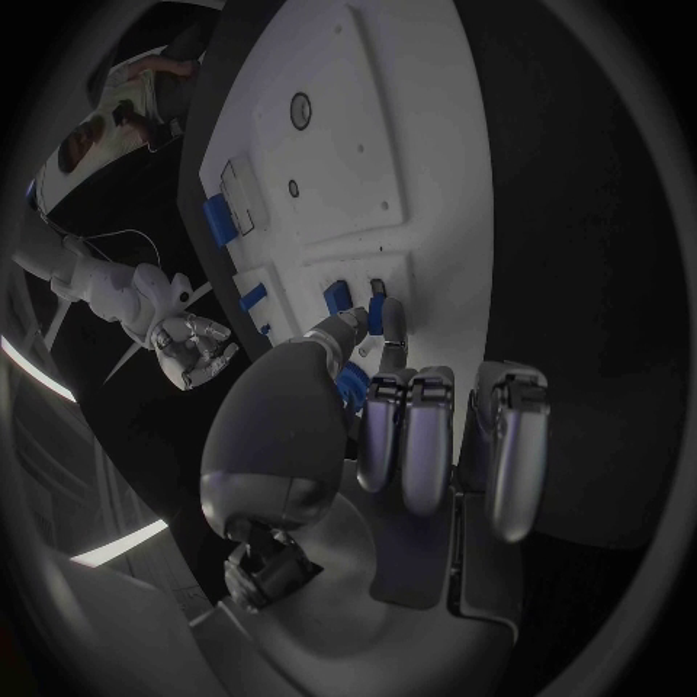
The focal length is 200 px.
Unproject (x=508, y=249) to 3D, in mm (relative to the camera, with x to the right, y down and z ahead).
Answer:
(86, -44, 82)

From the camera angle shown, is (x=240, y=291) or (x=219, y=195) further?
(x=240, y=291)

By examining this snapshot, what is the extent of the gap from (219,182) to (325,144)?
0.730 feet

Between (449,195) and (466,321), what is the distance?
0.214 ft

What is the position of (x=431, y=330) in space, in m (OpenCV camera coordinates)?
(0.060, -0.012, 0.141)

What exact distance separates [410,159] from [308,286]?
0.14m

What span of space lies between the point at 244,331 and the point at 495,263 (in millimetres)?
640

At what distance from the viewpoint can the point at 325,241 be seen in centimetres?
16.0

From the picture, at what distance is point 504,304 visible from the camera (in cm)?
9.9

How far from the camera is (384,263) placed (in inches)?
5.02

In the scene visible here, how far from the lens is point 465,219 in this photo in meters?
0.09

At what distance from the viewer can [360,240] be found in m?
0.14

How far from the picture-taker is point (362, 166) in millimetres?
97

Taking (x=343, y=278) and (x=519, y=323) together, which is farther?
(x=343, y=278)

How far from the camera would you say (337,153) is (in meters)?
0.10

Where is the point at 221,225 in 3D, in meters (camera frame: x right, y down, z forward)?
(-0.184, -0.141, 0.224)

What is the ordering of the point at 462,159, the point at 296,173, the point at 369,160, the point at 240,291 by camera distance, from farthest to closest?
1. the point at 240,291
2. the point at 296,173
3. the point at 369,160
4. the point at 462,159

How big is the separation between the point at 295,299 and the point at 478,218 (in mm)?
216

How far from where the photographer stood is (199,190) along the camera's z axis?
28.8 centimetres

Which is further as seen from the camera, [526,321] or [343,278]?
[343,278]

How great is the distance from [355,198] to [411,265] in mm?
51

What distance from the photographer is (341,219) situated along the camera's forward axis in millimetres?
128

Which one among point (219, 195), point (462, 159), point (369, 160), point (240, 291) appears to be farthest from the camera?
point (240, 291)
